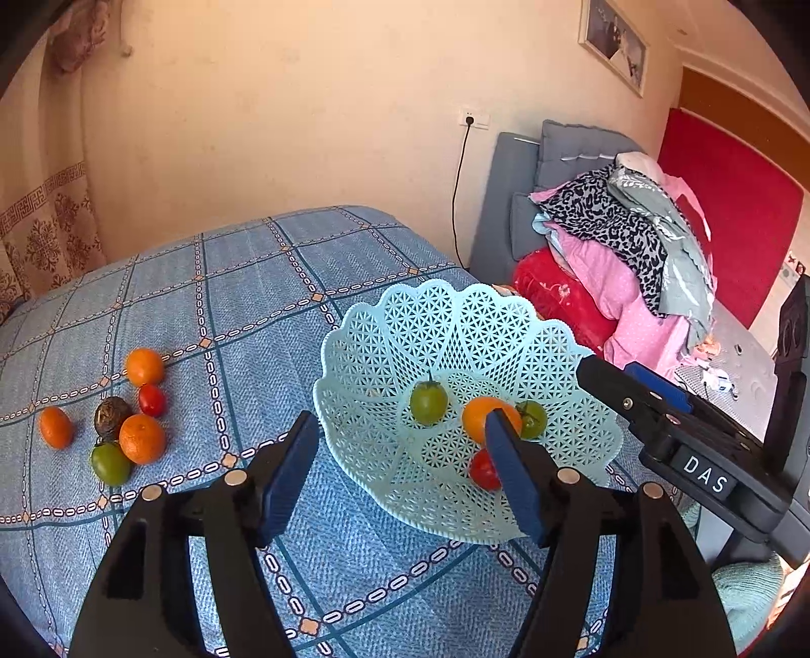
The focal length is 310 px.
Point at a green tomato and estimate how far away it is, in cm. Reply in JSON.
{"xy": [429, 398], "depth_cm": 22.1}
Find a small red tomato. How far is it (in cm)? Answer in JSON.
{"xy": [482, 469], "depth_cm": 18.2}
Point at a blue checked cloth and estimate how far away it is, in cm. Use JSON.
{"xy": [240, 307], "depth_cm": 30.3}
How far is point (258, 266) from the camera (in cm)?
36.0
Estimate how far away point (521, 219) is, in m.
1.31
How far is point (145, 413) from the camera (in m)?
0.18
